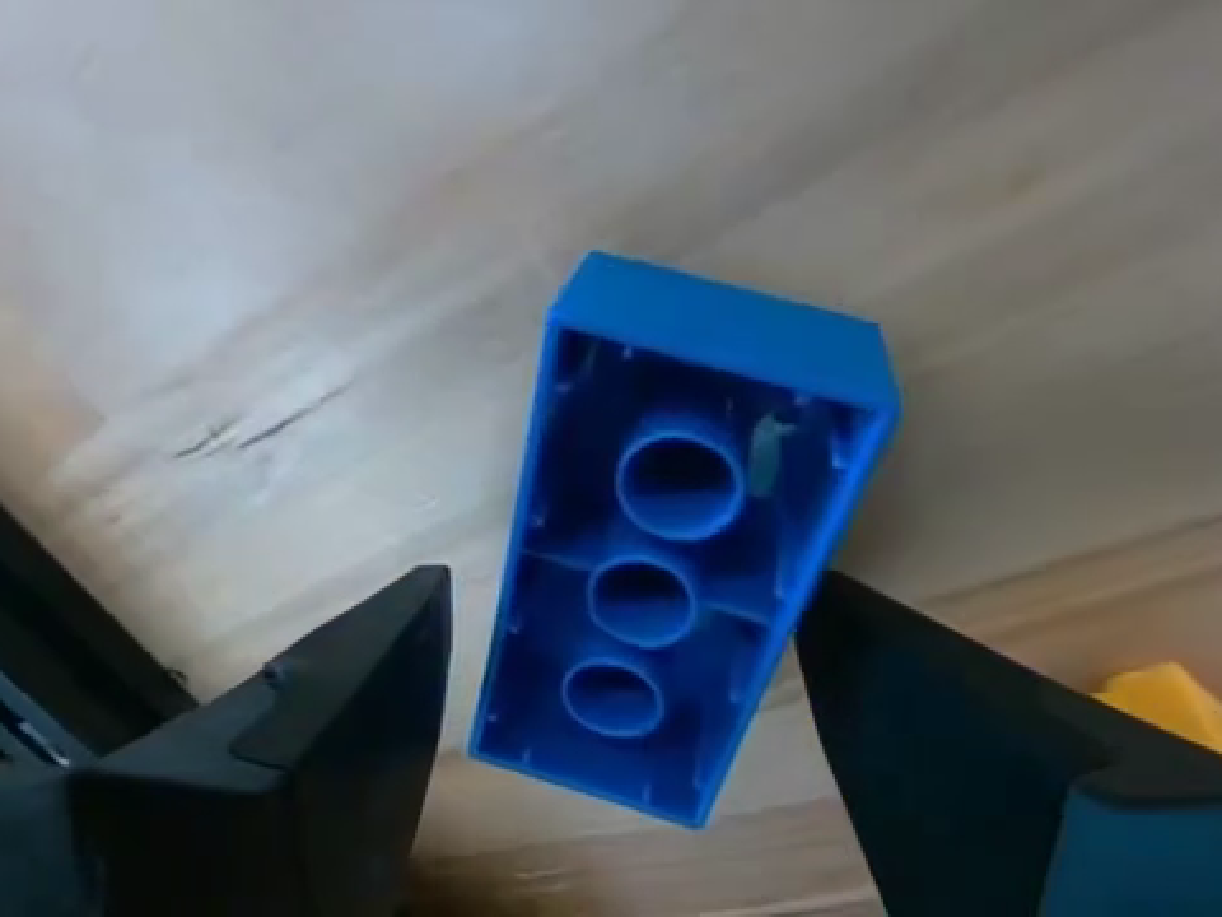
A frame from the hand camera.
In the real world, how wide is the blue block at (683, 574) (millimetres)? 32 millimeters
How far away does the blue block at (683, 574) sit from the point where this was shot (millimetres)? 89 millimeters
